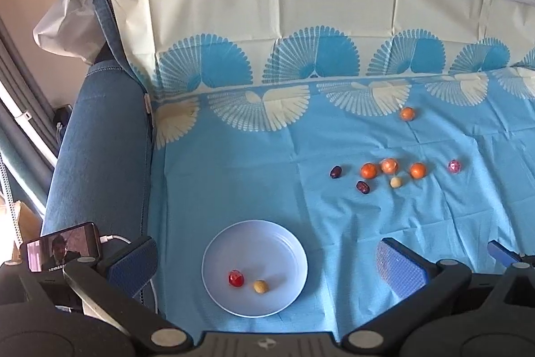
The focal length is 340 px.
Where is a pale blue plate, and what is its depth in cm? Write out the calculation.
Pixel: (274, 241)
Endpoints: (201, 268), (307, 268)
Size in the image = 307 - 201 = 106 px
Actual size ≈ 20.1 cm
Depth = focal length × actual size / size in the image = 340 × 20.1 / 106 = 64.5 cm
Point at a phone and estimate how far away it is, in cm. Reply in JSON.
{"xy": [61, 253], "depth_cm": 46.6}
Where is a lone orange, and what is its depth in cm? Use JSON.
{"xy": [407, 113], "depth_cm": 81.9}
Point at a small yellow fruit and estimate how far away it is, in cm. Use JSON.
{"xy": [260, 286], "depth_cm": 59.1}
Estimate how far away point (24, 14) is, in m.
0.77
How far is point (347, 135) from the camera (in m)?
0.82
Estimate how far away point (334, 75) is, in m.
0.91
